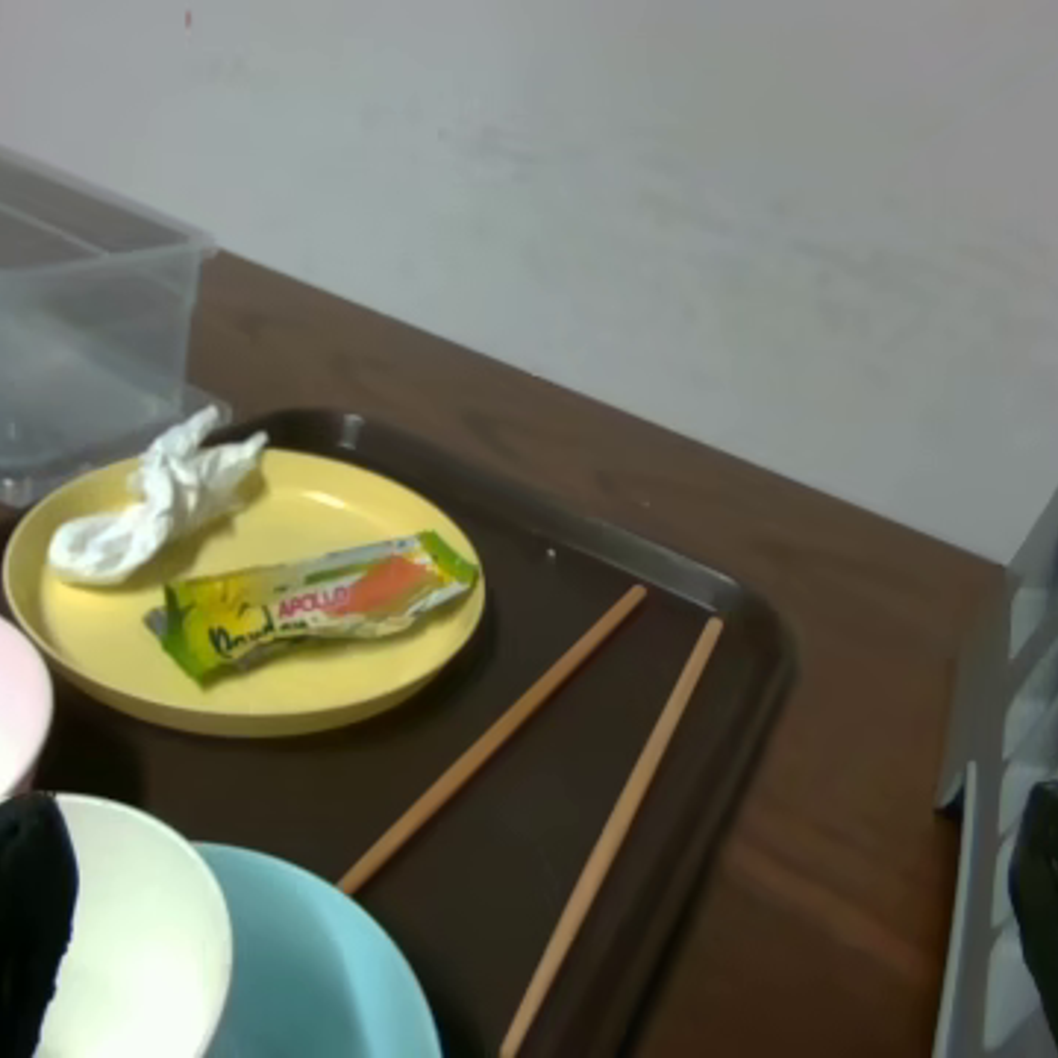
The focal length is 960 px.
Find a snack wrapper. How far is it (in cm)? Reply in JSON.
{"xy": [351, 592], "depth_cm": 39.3}
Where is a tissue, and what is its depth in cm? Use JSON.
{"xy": [183, 483], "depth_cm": 39.8}
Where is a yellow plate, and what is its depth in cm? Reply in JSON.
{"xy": [327, 509], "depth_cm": 45.2}
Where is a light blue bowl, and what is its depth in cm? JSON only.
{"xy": [327, 988], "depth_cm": 22.0}
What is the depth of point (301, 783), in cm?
31.4
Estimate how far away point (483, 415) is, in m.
0.598
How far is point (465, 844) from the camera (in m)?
0.306
